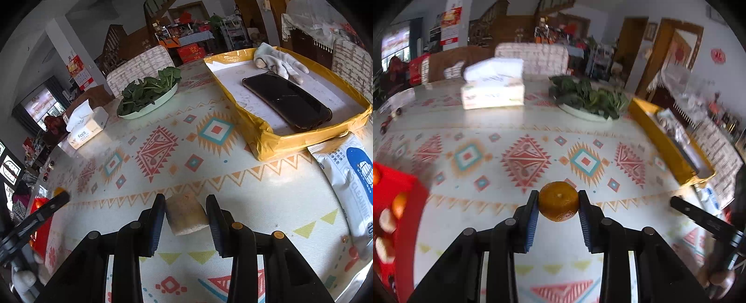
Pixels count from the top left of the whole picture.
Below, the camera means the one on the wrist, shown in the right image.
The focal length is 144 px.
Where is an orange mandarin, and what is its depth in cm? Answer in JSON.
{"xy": [559, 201], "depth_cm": 10.6}
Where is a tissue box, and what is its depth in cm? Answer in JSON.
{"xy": [493, 90], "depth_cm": 24.7}
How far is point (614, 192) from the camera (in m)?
0.191
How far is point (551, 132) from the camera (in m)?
0.255
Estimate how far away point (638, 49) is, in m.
2.053
